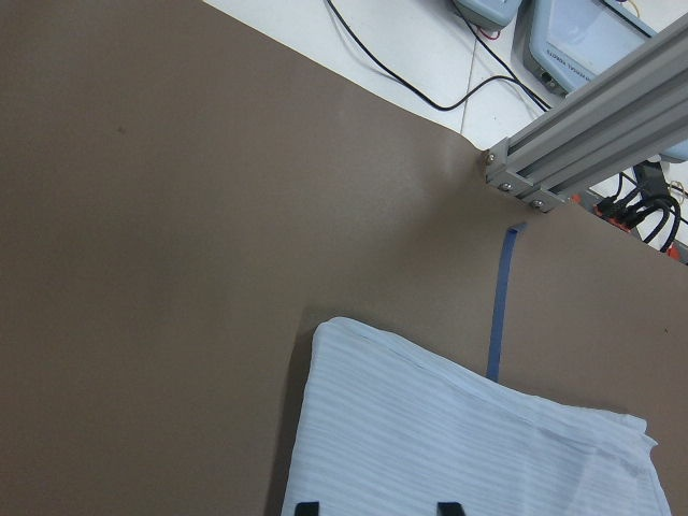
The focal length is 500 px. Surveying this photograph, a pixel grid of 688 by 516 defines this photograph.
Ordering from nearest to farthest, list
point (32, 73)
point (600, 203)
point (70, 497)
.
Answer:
point (70, 497), point (32, 73), point (600, 203)

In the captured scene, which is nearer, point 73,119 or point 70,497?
point 70,497

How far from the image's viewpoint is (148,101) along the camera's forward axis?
11.74 inches

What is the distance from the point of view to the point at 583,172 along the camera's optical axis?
363 mm

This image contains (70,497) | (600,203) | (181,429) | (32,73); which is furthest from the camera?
(600,203)

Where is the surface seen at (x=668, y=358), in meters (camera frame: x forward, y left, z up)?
(0.434, -0.282, -0.085)

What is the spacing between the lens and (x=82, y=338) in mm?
246

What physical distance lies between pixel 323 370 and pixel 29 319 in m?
0.153

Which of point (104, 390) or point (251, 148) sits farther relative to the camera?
point (251, 148)

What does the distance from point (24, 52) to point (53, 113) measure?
0.130 ft

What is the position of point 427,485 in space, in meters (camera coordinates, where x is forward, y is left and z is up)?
(0.301, -0.050, -0.135)

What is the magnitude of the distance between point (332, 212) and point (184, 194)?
0.309 ft

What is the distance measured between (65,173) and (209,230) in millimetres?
80

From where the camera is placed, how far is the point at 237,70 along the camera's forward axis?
0.331 metres

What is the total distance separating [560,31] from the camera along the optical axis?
25.73 inches

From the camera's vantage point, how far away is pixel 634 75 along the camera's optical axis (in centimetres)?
28.6

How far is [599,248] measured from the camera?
437 millimetres

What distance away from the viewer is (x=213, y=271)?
0.932 ft

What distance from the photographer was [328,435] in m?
0.283

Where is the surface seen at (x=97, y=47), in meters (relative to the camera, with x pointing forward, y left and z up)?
(0.294, 0.146, 0.126)

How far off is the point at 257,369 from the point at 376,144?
0.600ft

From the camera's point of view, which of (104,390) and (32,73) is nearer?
(104,390)

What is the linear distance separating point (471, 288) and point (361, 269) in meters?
0.089
